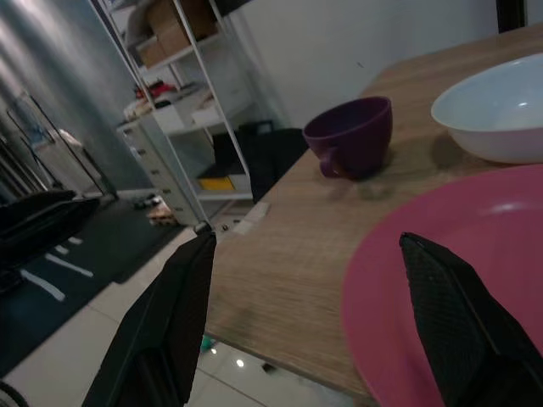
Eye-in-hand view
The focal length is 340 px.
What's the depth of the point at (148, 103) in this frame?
185.3 cm

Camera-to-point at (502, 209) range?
22.3 cm

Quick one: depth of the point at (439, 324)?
8.1 cm

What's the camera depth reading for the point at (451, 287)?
7.7 cm

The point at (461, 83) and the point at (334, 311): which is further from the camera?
The point at (461, 83)

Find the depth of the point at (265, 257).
31.4 cm

